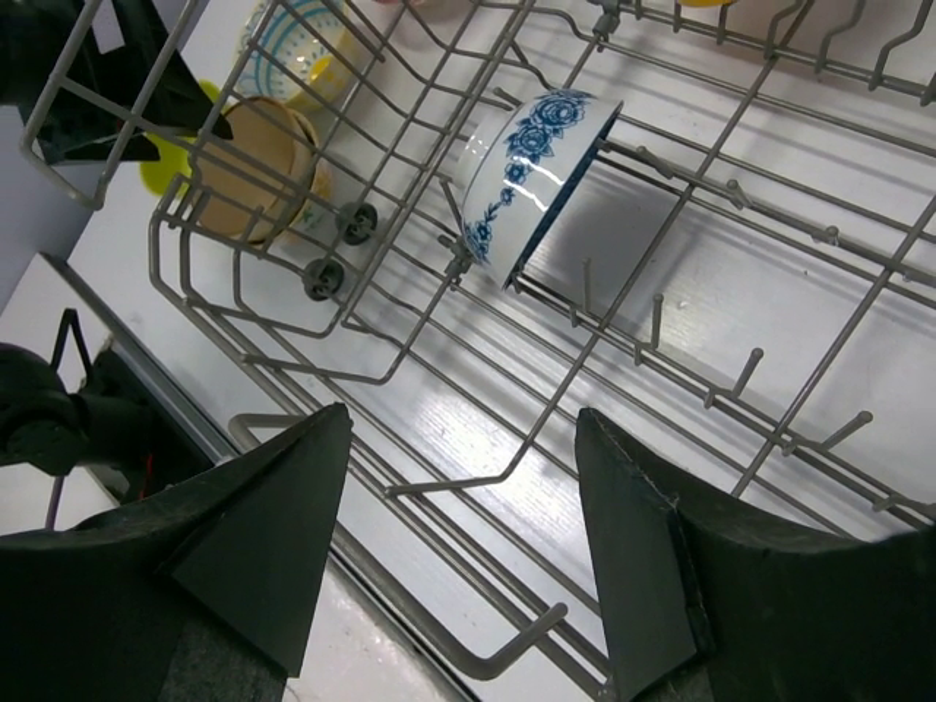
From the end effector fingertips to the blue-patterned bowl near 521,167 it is 16.1 cm.
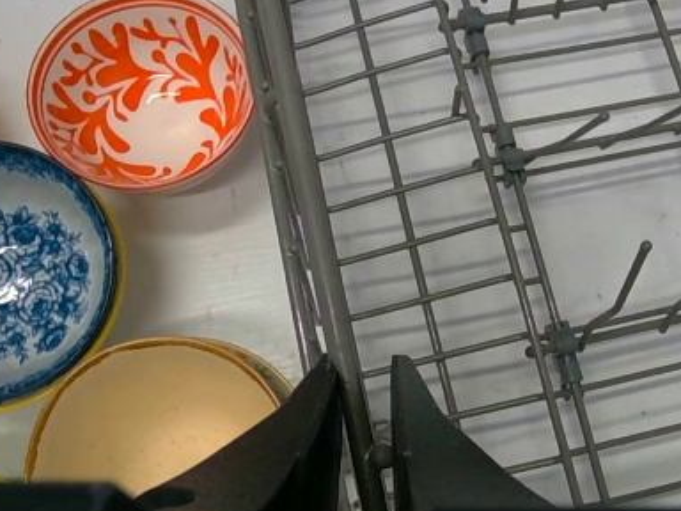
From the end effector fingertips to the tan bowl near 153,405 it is 19.8 cm.
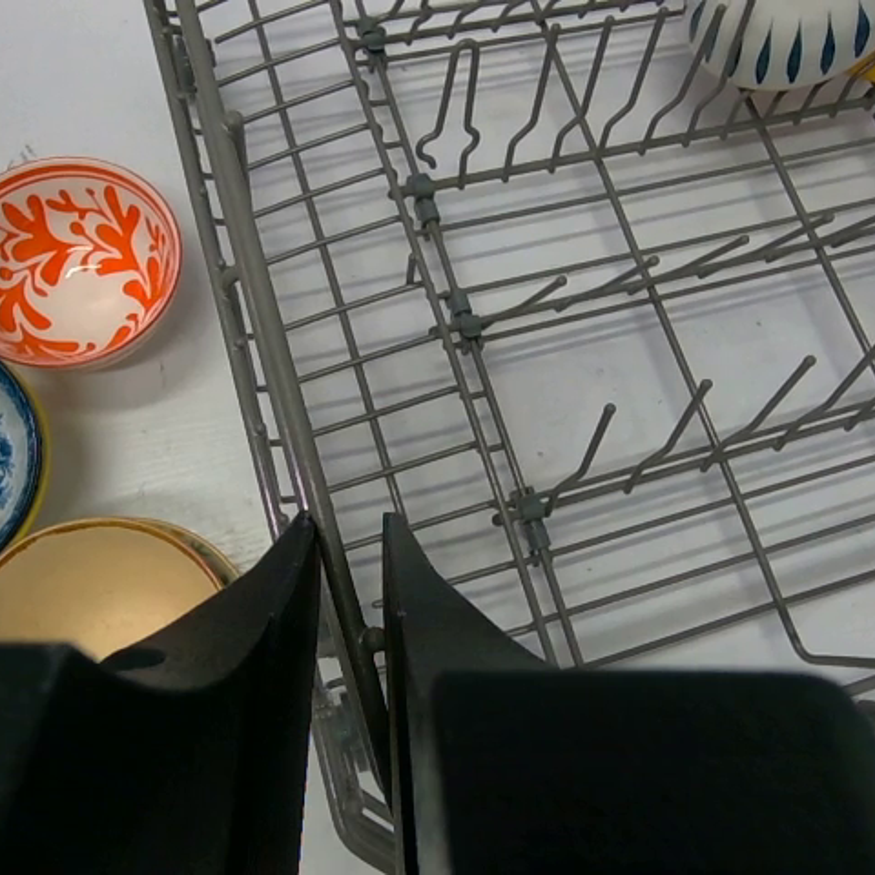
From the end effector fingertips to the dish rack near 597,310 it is 31.6 cm.
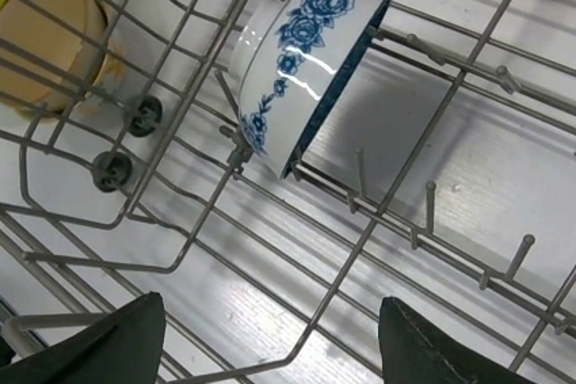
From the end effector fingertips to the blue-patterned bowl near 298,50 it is 14.8 cm.
